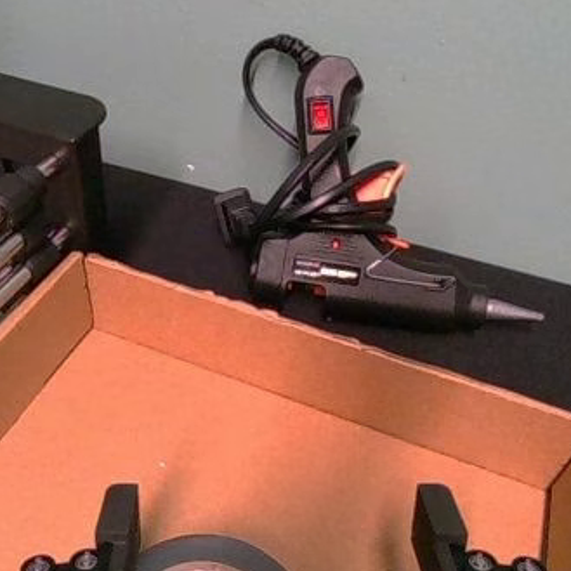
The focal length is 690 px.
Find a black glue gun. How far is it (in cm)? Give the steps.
Location: (363, 283)
Edges: (252, 292), (402, 179)
Size in the image = √((402 − 252)² + (292 − 179)²) = 188 px
Real size ≈ 8.1 cm
Distance = focal length × real size / size in the image = 690 × 8.1 / 188 = 29.7 cm
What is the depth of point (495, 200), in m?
0.31
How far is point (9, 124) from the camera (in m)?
0.25
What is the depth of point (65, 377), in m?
0.27
